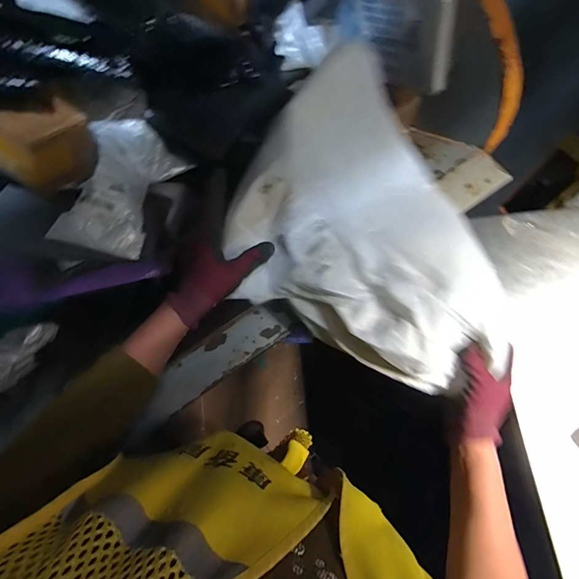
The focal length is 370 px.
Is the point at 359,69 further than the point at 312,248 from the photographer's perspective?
Yes

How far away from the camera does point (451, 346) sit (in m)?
0.44

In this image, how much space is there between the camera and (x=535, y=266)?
0.54 metres

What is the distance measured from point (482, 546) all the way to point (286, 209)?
0.41 metres

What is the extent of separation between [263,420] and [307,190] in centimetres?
105.4

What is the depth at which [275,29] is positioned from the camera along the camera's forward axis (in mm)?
608

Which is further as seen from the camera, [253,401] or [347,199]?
[253,401]

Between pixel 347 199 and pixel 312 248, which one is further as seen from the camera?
pixel 347 199

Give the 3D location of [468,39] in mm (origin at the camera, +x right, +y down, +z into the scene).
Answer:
(291, -407, 597)

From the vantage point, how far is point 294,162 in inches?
16.44

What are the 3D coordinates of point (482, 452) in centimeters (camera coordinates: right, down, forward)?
(21.8, 18.4, 41.2)

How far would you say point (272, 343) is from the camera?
0.56m

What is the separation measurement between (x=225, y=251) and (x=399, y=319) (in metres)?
0.22

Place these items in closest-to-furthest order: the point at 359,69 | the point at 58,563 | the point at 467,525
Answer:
the point at 58,563 → the point at 467,525 → the point at 359,69

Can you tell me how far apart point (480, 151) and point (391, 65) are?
0.741 feet

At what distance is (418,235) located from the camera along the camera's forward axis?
0.50m

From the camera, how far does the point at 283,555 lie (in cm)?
25.8

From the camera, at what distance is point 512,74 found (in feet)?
1.88

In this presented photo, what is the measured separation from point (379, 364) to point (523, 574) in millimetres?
249

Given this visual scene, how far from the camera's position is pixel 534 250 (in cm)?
55.0

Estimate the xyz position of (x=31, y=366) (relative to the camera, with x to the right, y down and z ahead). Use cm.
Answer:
(-44.6, 13.3, 63.2)

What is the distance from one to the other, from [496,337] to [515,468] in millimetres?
179

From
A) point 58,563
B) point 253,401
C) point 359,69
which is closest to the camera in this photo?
point 58,563
